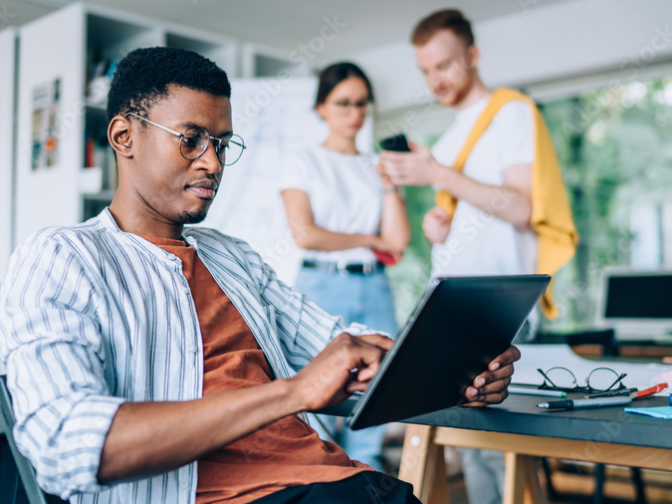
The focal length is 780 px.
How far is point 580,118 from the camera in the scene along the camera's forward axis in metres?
5.06

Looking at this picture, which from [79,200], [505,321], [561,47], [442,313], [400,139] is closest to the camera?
[442,313]

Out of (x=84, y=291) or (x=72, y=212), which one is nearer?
(x=84, y=291)

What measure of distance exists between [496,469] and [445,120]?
3.47 m

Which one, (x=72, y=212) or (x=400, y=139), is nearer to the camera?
(x=400, y=139)

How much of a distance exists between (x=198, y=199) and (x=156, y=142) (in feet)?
0.34

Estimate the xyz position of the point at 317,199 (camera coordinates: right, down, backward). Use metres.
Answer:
(-0.06, -0.17, -2.62)

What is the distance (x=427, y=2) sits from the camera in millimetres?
4629

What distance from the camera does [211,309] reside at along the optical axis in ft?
3.97

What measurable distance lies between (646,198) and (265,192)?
242 cm

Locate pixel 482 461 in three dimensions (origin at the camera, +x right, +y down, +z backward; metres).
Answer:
(0.42, 0.60, -2.22)

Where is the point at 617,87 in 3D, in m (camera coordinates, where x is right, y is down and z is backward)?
(1.70, -0.99, -4.74)

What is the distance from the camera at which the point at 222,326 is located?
1204 mm

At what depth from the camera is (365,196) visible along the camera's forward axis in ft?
8.89

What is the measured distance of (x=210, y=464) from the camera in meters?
1.04

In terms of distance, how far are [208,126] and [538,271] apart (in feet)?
4.67

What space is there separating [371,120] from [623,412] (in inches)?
138

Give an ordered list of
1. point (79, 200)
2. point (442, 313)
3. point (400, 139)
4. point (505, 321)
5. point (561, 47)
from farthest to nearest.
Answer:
point (561, 47) > point (79, 200) > point (400, 139) > point (505, 321) > point (442, 313)

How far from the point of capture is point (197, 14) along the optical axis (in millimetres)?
4869

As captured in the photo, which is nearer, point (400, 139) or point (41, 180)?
point (400, 139)

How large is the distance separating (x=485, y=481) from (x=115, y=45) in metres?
3.05

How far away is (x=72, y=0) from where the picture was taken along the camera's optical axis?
464 cm

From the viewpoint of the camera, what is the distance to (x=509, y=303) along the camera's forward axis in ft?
3.49
